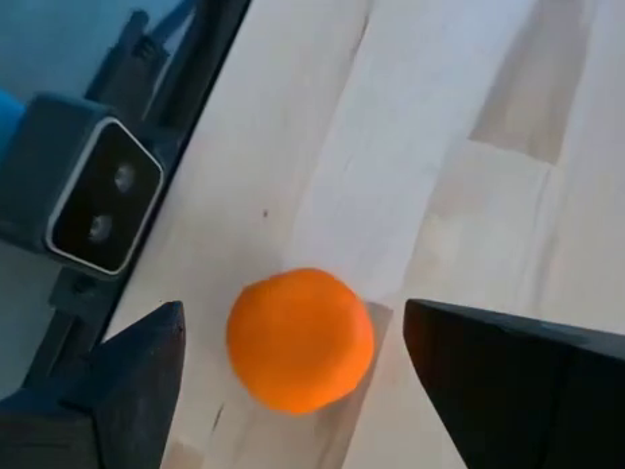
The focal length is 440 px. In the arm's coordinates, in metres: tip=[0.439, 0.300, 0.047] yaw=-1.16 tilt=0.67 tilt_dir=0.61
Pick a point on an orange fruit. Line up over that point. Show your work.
Orange fruit: at (299, 329)
Going straight down, the gripper lands at: (301, 324)
Gap right in the image ~ 0.000 m
Gap up in the image ~ -0.001 m
Image right, in the arm's axes = (cos(yaw), sin(yaw)) = (cos(-1.16), sin(-1.16)) = (0.399, -0.917)
Image up, in the arm's axes = (-sin(yaw), cos(yaw)) = (0.917, 0.399)
Move = gap right * image right + gap up * image up = 0.000 * (0.399, -0.917) + (-0.001) * (0.917, 0.399) = (-0.001, 0.000) m
Goal = tip + move = (0.439, 0.300) + (-0.001, 0.000) = (0.438, 0.300) m
Length of the move = sqrt((-0.001)**2 + 0.000**2) = 0.001 m
Already lined up (within 0.02 m)? 0.001 < 0.02, so yes
